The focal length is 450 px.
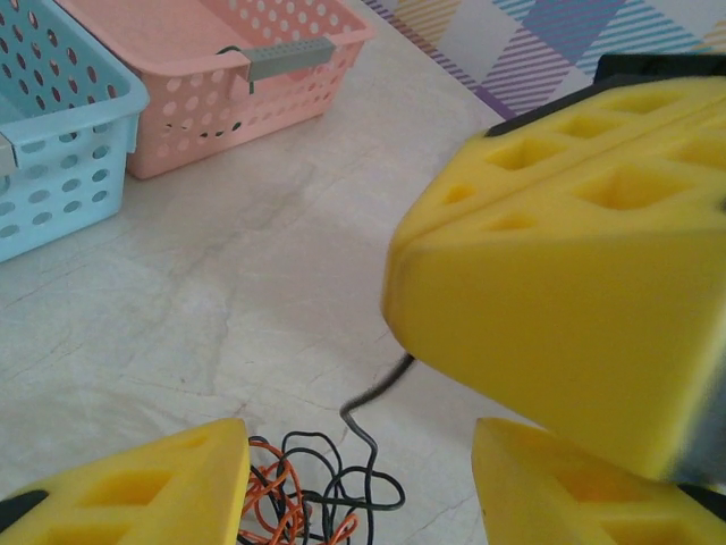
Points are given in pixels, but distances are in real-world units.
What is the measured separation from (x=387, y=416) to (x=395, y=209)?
17.2cm

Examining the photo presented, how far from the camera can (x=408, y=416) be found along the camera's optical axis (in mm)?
250

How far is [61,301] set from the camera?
0.698 ft

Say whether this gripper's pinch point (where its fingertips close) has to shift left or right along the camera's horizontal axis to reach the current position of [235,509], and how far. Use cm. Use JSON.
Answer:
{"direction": "left", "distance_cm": 2.4}

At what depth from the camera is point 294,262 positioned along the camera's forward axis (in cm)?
28.3

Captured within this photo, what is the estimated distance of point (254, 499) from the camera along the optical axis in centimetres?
18.9

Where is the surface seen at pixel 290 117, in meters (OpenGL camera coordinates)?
(-0.052, 0.124, -0.352)

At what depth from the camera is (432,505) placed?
22.4 cm

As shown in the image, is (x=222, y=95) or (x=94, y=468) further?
(x=222, y=95)

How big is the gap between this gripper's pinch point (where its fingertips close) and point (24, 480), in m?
0.154

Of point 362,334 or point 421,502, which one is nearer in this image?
point 421,502

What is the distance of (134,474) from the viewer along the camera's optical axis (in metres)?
0.071

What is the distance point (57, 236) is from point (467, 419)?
0.246 metres

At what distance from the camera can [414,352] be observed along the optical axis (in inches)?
2.37

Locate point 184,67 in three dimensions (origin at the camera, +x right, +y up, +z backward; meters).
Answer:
(-0.085, 0.102, -0.219)

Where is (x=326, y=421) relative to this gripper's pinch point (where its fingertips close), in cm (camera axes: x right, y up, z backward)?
(-1.6, -4.1, -13.7)

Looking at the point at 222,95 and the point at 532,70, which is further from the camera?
the point at 532,70

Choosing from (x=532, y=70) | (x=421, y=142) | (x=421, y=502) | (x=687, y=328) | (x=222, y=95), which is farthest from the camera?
(x=532, y=70)

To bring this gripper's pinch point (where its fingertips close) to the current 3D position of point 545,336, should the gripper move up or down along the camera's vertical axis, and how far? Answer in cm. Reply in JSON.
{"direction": "up", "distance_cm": 2.8}

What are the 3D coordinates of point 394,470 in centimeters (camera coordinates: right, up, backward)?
(1.9, -10.1, -22.8)

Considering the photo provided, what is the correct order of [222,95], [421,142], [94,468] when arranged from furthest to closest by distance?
[421,142] → [222,95] → [94,468]

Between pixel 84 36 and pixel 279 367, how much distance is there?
18.4 cm

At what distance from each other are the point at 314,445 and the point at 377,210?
0.616ft

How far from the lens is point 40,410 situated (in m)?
0.183

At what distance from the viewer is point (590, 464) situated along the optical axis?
0.234ft

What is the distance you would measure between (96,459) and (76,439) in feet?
0.038

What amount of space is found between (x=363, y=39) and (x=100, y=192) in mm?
217
